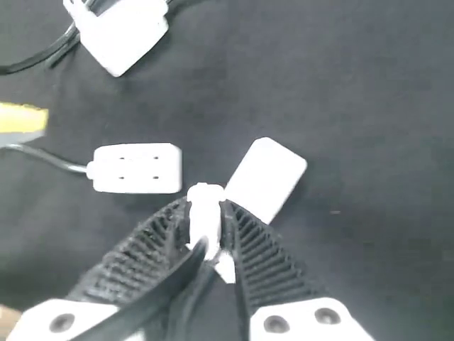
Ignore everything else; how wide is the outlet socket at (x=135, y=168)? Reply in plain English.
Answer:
3.0 cm
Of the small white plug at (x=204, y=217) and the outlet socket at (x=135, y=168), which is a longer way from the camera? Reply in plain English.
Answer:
The outlet socket is further away.
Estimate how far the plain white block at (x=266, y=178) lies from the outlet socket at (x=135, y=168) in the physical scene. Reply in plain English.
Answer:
Straight line: 7.7 cm.
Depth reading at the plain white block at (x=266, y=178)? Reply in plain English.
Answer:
That's 18.3 cm.
